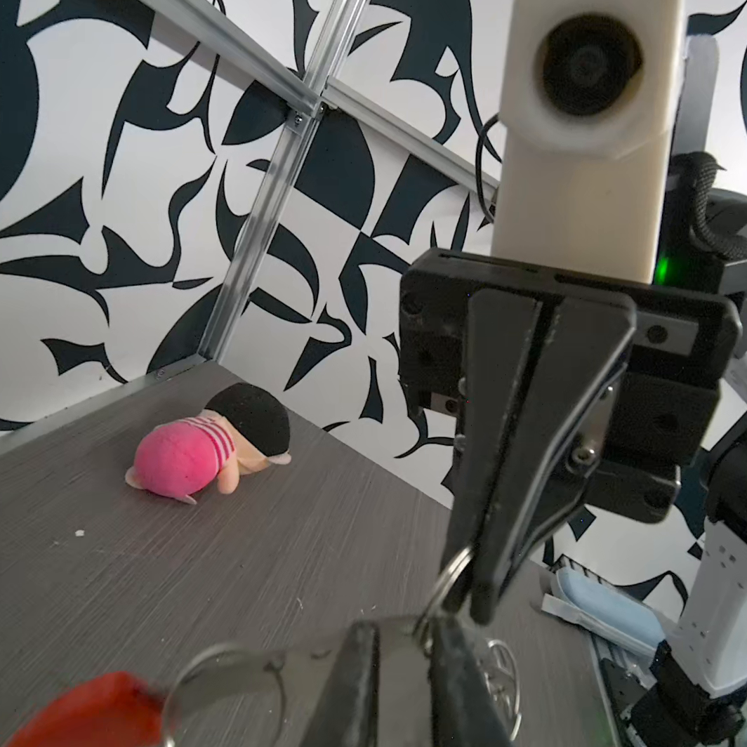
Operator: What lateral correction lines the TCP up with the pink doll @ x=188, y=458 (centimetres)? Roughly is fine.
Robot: 21 cm left.
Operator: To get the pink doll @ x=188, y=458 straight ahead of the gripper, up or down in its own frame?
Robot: Down.
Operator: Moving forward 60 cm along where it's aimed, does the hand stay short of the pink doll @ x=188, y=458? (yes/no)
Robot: No.
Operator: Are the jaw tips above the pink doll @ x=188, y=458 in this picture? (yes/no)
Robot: No.
